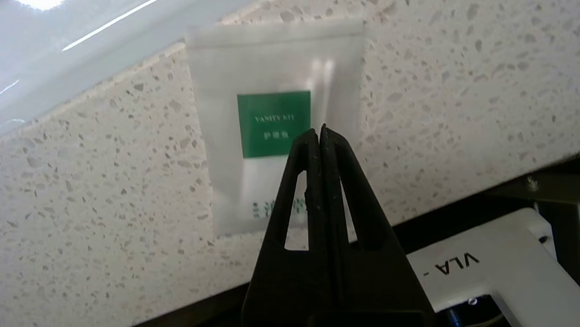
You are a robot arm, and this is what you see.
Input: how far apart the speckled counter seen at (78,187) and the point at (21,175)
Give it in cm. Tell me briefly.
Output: Just about 2.5 centimetres.
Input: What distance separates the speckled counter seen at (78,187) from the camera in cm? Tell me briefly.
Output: 16.4 centimetres or so.
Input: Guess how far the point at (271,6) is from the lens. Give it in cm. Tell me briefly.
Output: 13.2 centimetres from the camera.
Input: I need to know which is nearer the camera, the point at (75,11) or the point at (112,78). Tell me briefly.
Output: Closer: the point at (112,78)
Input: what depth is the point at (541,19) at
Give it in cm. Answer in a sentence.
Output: It's about 14.0 centimetres away.
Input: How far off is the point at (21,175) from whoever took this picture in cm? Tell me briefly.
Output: Somewhere near 16.0 centimetres.
